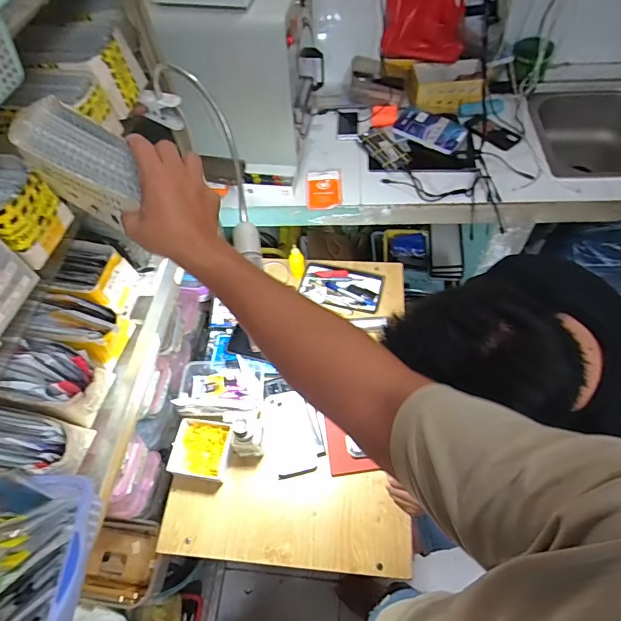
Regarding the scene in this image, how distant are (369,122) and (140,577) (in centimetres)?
116.9

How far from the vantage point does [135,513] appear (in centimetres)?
82.0

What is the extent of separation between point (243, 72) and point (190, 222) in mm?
583

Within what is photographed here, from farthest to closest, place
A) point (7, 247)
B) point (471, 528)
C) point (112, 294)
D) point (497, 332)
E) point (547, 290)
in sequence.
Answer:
point (112, 294) → point (547, 290) → point (7, 247) → point (497, 332) → point (471, 528)

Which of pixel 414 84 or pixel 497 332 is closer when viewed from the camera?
pixel 497 332

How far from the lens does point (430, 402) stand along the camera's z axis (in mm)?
310

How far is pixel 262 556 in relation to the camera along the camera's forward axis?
2.353 ft

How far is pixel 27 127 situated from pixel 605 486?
0.59 meters

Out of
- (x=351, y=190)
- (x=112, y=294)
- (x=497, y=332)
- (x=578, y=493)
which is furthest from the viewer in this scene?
(x=351, y=190)

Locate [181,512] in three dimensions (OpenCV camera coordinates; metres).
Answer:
(-0.236, 0.369, 0.761)

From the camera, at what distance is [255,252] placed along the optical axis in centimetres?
58.4

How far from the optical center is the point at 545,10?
0.93 metres

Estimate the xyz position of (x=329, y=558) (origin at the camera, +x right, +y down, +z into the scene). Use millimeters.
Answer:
(32, 420, 707)

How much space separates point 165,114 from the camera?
2.300 ft

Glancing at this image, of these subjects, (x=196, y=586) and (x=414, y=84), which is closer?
(x=414, y=84)

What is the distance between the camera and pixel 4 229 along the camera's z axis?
1.518 ft

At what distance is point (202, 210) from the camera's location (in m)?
0.42

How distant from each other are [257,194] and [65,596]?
32.50 inches

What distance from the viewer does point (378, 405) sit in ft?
1.17

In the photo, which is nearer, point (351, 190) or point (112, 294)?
point (112, 294)

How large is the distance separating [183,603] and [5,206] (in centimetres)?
102.8

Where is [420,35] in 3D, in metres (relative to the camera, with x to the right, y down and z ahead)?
(0.269, -0.674, 1.020)

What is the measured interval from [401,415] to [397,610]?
37.3 centimetres
